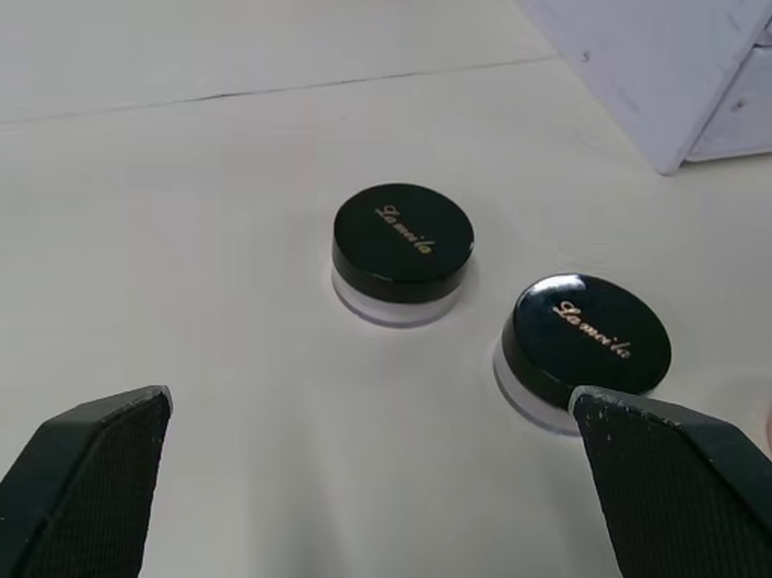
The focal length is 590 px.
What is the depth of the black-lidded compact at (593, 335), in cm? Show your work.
Real size ~ 5.6 cm
Edge pixels: (501, 390), (647, 305)
Apparent size = sqrt((647 - 501)**2 + (390 - 305)**2) = 169 px
Depth = focal length * real size / apparent size = 590 * 5.6 / 169 = 19.6 cm
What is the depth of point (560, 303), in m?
0.20
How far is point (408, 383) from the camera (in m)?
0.21
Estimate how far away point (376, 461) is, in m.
0.19
